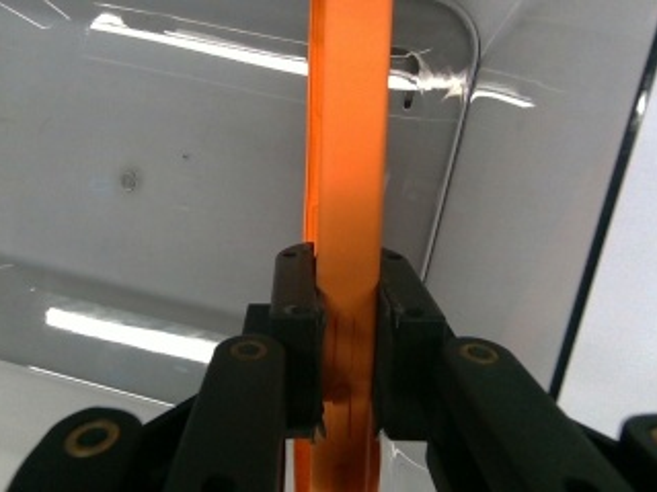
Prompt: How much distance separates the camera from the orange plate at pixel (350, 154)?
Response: Around 7.7 cm

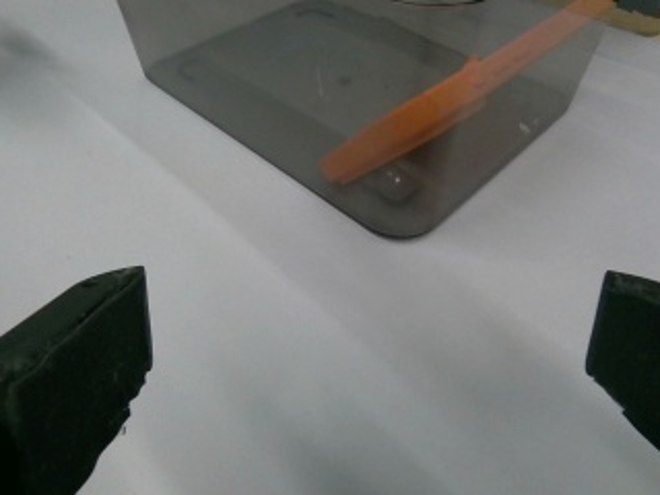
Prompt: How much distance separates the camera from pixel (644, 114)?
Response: Around 25.4 cm

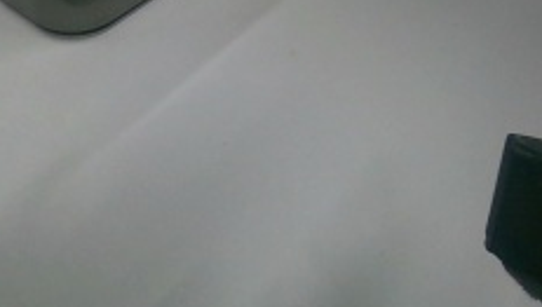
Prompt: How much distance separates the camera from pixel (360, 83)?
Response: Around 19.6 cm

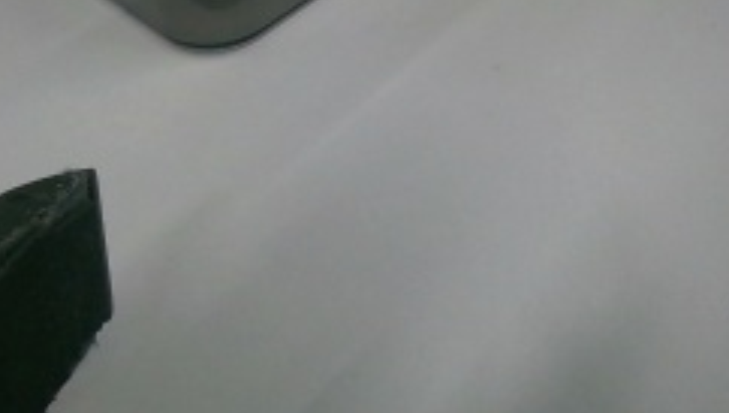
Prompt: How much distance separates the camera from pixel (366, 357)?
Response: Around 14.5 cm

